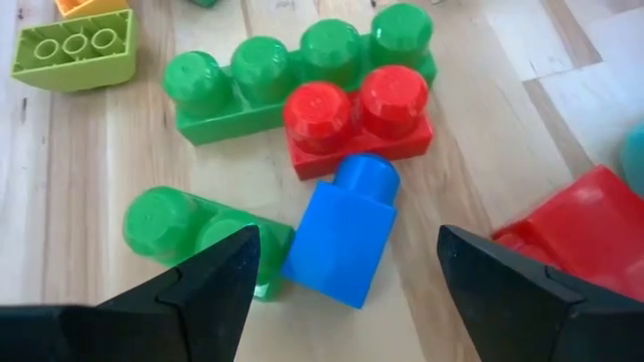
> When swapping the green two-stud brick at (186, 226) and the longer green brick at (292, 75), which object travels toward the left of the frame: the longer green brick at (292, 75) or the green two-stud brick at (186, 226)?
the longer green brick
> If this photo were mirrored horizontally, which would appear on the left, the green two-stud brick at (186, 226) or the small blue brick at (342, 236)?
the small blue brick
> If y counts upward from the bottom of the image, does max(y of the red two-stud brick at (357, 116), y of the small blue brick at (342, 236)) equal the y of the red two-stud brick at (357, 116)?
yes
